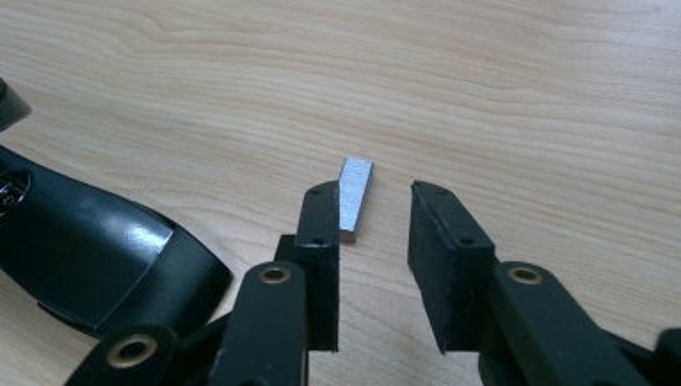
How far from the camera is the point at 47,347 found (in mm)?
144

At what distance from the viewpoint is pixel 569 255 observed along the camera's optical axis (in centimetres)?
14.7

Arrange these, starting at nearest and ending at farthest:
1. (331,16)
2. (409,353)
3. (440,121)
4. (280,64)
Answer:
(409,353) → (440,121) → (280,64) → (331,16)

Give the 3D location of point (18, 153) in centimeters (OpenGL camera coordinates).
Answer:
(-16.7, 2.0, -20.0)

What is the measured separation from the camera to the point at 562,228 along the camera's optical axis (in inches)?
6.01

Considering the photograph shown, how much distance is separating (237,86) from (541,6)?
0.623ft

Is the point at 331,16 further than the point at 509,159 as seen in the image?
Yes

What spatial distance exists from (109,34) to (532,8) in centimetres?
27.1

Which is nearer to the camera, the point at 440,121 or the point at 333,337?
the point at 333,337

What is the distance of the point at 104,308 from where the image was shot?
13.6 cm

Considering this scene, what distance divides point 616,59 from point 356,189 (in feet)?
0.533

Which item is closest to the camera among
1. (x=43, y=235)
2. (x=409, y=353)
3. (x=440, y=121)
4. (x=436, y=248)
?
(x=436, y=248)

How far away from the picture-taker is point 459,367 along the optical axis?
0.422ft

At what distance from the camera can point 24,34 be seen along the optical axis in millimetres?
262

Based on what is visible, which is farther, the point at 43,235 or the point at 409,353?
the point at 43,235

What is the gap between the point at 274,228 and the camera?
0.164 meters

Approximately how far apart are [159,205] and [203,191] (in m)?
0.021

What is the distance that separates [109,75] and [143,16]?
0.196ft

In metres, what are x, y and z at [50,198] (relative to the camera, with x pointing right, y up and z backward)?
(-0.124, -0.002, -0.165)

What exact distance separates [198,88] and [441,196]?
0.565ft

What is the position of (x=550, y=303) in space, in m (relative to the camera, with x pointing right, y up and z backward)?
(0.034, -0.018, -0.062)

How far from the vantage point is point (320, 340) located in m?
0.082

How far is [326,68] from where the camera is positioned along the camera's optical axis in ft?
0.712
